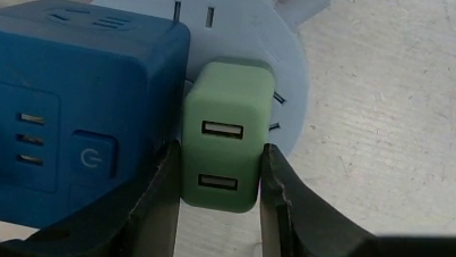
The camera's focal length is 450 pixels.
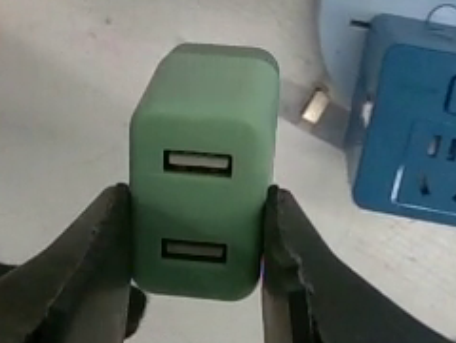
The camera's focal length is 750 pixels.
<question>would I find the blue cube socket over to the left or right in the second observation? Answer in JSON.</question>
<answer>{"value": "right"}</answer>
